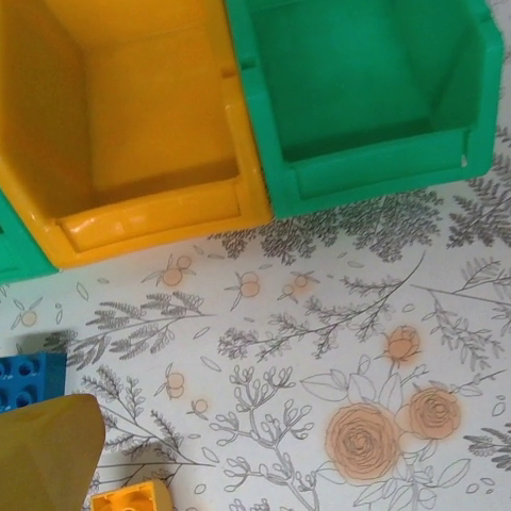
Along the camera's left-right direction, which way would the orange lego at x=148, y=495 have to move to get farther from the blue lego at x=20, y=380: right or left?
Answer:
right
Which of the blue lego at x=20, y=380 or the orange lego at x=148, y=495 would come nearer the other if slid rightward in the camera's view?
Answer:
the blue lego
